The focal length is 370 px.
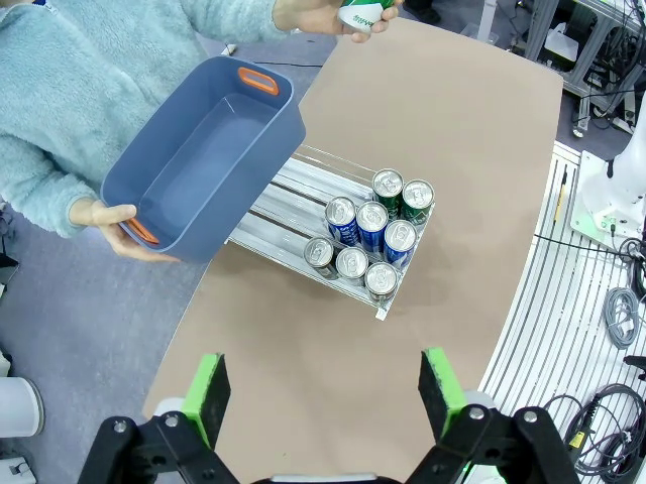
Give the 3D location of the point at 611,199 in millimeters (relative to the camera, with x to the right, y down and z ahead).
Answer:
(684, -109, 673)

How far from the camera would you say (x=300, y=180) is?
76.0cm

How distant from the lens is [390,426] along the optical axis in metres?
0.610

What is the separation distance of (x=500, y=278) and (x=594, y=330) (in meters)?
0.354

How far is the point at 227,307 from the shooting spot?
0.718 m

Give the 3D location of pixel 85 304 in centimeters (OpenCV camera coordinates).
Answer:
(-137.2, 34.0, 175.0)

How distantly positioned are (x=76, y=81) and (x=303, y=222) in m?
0.507

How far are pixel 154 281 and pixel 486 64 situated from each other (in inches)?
67.68

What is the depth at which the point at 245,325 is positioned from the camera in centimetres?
70.2

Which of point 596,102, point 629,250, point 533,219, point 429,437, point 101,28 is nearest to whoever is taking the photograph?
point 101,28

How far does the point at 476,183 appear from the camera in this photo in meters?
0.707

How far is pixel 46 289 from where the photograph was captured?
5.974 feet

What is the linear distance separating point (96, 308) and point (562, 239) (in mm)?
2132

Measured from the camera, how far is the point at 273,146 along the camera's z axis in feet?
1.544

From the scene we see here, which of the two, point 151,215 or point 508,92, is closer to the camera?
point 151,215

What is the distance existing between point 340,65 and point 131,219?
64.8 centimetres

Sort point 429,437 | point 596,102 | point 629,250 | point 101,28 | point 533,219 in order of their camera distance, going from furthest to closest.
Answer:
point 596,102 > point 629,250 > point 533,219 > point 429,437 > point 101,28

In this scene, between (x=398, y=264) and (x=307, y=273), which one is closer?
(x=398, y=264)

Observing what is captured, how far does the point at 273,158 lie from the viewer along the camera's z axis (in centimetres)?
48.7

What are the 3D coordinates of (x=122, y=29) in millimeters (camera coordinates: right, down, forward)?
(-338, -360, 465)

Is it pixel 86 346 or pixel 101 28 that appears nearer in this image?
pixel 101 28

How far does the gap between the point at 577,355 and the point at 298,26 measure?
903mm

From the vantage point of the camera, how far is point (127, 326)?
1.676m
